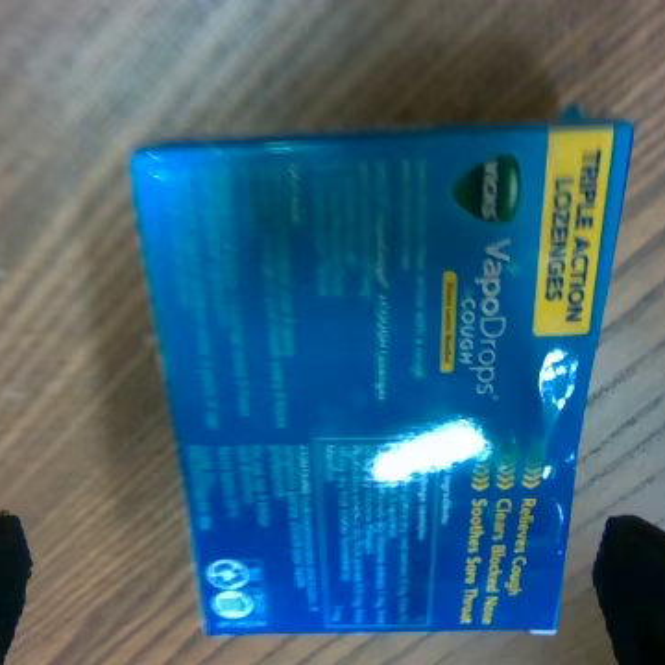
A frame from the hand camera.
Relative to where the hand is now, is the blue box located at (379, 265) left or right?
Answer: right
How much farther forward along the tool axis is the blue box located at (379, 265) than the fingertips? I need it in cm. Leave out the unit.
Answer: 2.6
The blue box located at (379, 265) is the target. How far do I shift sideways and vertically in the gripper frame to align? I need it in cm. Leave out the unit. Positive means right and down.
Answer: 1.3, -3.9
